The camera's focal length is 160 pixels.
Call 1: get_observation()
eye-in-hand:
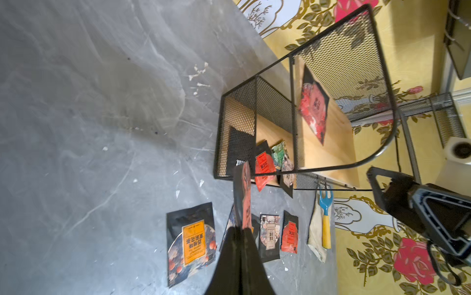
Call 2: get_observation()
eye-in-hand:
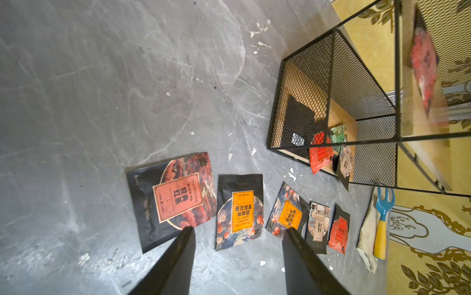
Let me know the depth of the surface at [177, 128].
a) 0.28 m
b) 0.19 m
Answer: b) 0.19 m
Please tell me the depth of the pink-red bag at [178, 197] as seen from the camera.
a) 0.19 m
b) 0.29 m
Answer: a) 0.19 m
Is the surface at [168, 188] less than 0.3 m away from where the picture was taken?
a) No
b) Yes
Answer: b) Yes
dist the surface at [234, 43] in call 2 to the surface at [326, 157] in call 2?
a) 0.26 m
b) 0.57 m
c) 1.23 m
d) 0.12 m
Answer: a) 0.26 m
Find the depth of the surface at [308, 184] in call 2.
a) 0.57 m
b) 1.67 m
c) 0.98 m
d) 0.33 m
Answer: d) 0.33 m
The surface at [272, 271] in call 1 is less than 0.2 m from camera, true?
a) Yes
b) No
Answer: b) No
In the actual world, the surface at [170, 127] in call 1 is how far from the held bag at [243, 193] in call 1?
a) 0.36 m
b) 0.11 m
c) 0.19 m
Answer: c) 0.19 m
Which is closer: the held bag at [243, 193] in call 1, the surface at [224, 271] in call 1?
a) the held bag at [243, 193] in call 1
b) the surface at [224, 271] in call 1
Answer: b) the surface at [224, 271] in call 1
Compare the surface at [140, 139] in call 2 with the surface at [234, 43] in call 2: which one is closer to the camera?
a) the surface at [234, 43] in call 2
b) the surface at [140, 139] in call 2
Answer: b) the surface at [140, 139] in call 2
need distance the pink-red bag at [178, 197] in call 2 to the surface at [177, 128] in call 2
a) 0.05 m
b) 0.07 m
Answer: b) 0.07 m
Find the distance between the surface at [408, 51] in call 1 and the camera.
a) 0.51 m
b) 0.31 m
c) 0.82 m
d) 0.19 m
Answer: a) 0.51 m
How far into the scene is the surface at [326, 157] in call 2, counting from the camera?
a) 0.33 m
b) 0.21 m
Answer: a) 0.33 m
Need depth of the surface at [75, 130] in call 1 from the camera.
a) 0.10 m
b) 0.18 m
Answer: b) 0.18 m
